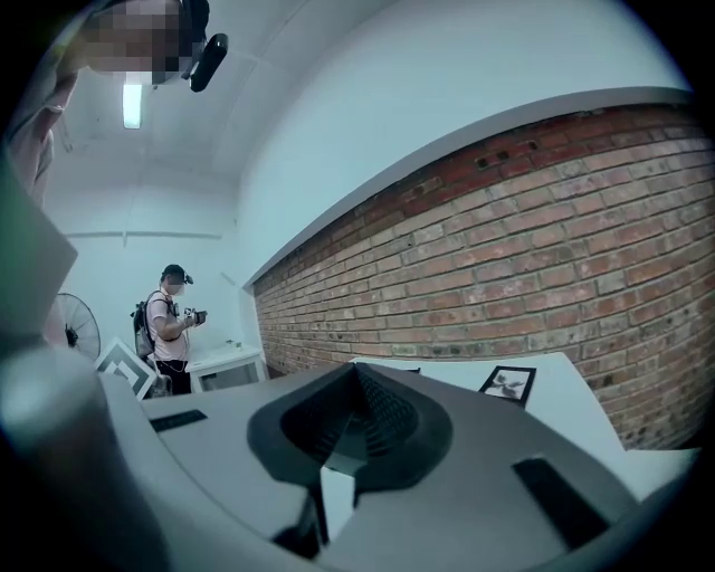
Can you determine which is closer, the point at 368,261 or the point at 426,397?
the point at 426,397

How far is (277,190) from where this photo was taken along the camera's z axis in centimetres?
103.0

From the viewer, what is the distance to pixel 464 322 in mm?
484

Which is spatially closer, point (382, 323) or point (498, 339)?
point (498, 339)

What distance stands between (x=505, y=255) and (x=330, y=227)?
793mm

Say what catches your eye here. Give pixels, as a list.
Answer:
- person (170, 324)

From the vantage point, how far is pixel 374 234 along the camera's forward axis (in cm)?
70.2

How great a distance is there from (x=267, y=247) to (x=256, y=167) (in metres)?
1.12

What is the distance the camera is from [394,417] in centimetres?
6.8

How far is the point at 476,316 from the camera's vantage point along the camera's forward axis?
1.506 ft

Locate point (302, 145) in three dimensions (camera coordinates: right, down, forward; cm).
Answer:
(-34.3, -83.7, 82.8)

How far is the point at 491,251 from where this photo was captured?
0.42 meters

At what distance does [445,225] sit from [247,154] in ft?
8.51

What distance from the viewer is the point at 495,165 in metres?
0.38

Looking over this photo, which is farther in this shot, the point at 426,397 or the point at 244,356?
the point at 244,356

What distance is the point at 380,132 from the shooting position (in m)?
0.49

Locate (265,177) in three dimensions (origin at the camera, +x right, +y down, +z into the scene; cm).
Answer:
(-81.4, -93.0, 121.9)

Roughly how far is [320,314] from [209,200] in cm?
234.2
